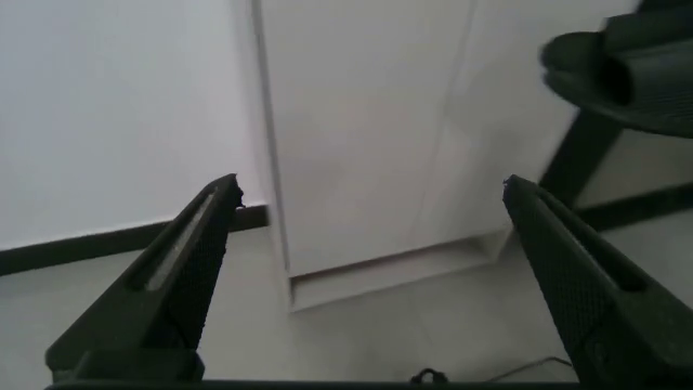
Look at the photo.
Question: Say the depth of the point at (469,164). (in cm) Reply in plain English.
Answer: Around 50.5cm.

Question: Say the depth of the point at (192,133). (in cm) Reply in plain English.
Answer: Around 57.5cm.

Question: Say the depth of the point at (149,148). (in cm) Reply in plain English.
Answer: Around 56.7cm.

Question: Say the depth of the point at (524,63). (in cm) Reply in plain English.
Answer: Around 41.7cm.

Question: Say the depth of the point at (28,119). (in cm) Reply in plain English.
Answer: Around 48.2cm.

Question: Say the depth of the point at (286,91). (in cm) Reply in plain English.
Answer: Around 33.0cm.

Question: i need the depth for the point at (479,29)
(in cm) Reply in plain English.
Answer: 36.5cm or so.

